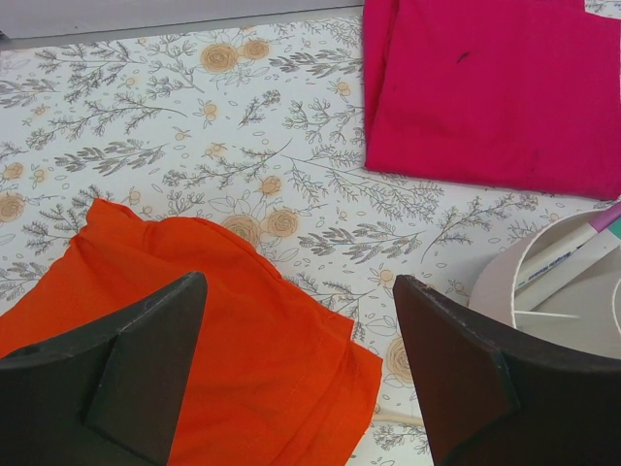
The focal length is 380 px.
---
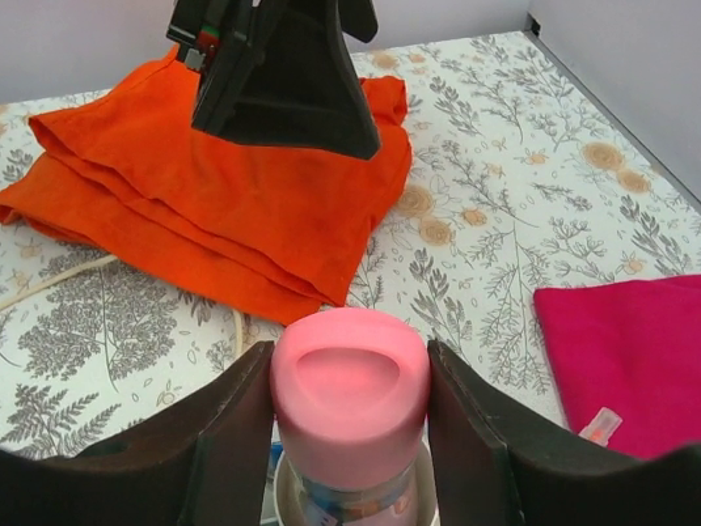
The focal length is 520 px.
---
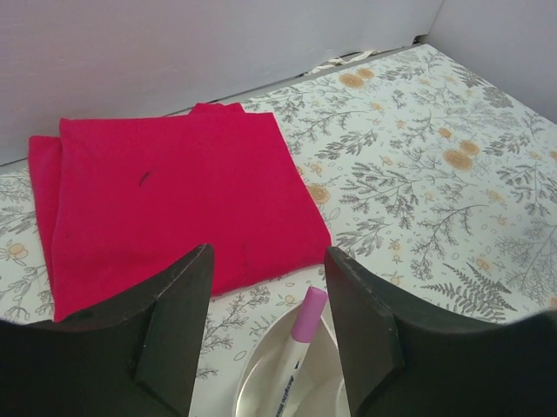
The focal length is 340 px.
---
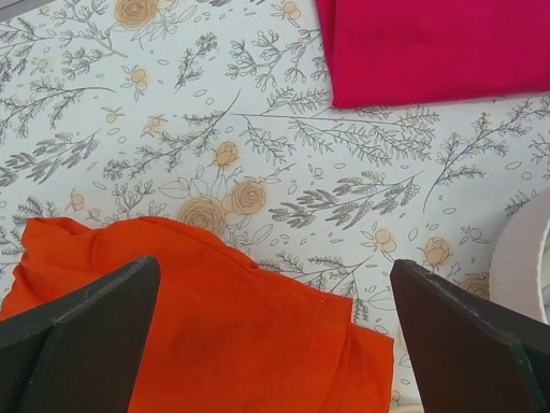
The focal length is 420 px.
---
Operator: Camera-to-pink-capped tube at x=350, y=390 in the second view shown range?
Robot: 11.9 centimeters.
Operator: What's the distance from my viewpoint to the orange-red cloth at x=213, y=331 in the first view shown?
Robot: 27.6 centimeters.
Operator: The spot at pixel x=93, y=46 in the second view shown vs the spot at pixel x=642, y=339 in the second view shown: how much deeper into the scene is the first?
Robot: 21.5 centimeters.
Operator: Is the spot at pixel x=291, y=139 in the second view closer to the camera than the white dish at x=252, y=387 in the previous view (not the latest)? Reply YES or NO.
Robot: NO.
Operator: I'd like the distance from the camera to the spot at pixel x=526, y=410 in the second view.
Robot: 9.1 centimeters.
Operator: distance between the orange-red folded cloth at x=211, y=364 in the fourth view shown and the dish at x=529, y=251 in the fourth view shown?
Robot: 18.8 centimeters.
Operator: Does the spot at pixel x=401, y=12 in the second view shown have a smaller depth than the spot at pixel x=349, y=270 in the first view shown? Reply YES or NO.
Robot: NO.
